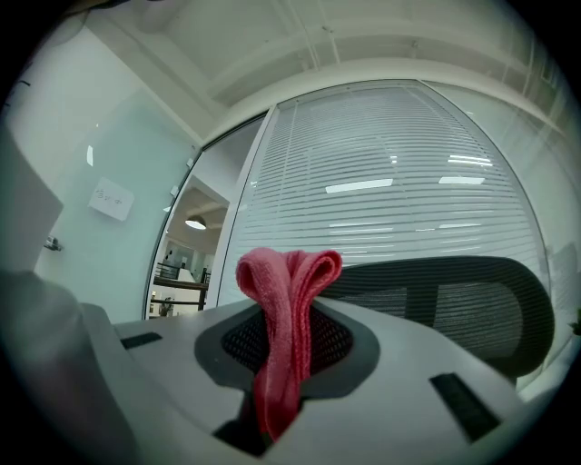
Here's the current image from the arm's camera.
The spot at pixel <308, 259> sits 0.088m from the camera.
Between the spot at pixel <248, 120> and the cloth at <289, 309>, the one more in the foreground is the cloth at <289, 309>.
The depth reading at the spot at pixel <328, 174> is 0.425m.
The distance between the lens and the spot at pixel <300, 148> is 0.538m.
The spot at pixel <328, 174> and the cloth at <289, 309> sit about 0.436m from each other.
